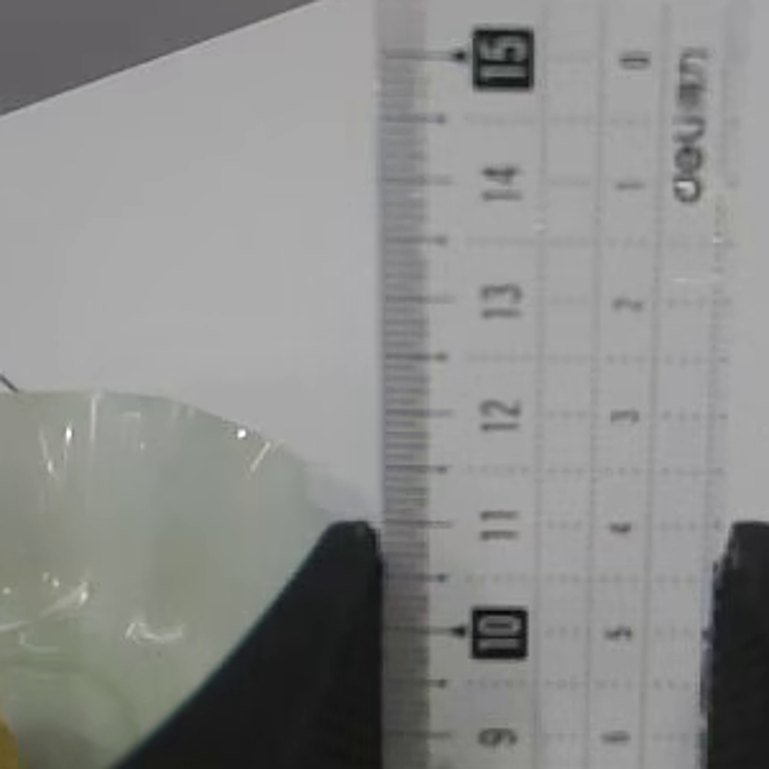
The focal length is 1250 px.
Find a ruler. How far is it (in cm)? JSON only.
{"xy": [558, 129], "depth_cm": 10.6}
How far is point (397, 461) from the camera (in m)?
0.112
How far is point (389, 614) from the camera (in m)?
0.114
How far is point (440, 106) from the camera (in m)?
0.107
